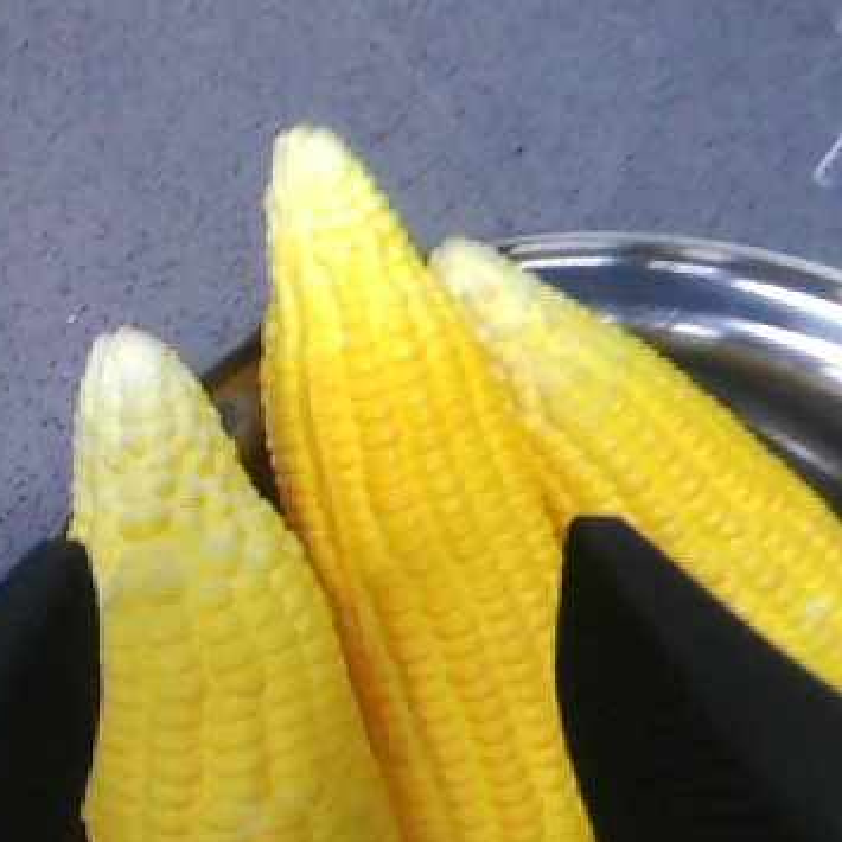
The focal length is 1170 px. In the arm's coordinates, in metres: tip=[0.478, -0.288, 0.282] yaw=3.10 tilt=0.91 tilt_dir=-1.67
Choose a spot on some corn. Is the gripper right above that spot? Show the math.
Corn: at (238, 809)
Where the gripper would land: (286, 725)
Offset right in the picture ≈ -0.006 m
Offset up in the picture ≈ -0.011 m
Picture right, in the arm's axes = (cos(yaw), sin(yaw)) = (cos(3.10), sin(3.10)) = (-0.999, 0.042)
Picture up, in the arm's axes = (-sin(yaw), cos(yaw)) = (-0.042, -0.999)
Move = offset right × picture right + offset up × picture up = -0.006 × (-0.999, 0.042) + (-0.011) × (-0.042, -0.999) = (0.006, 0.011) m
New position = tip + move = (0.478, -0.288) + (0.006, 0.011) = (0.484, -0.277) m
Length of the move = √(0.006² + 0.011²) = 0.013 m
Lined up (within 0.02 m)? 0.013 < 0.02, so yes
